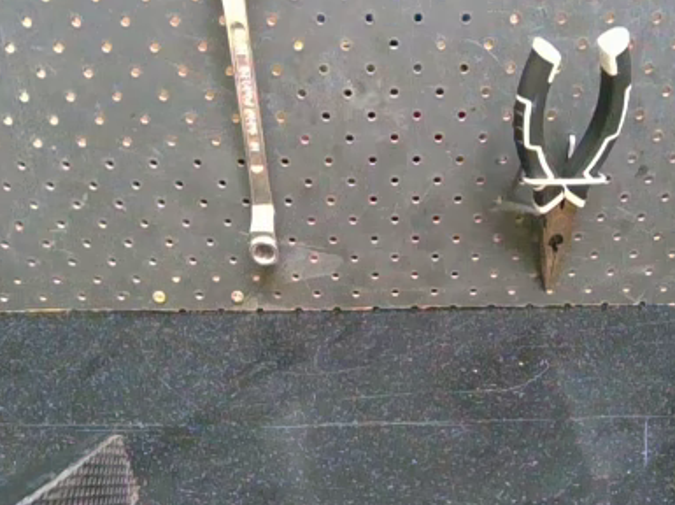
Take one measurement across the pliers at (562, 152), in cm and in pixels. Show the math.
Real size ≈ 4.9 cm
Opposite edges: (515, 141), (602, 163)
Size in pixels = √((602 - 515)² + (163 - 141)²) = 90 px
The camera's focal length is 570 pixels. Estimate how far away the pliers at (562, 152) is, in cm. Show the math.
Depth = focal length · real size / size in pixels = 570 · 4.9 / 90 = 31.0 cm
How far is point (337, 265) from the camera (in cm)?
36.9
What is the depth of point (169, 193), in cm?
34.4
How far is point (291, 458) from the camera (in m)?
0.280
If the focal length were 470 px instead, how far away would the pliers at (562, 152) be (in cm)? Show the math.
Depth = focal length · real size / size in pixels = 470 · 4.9 / 90 = 25.6 cm
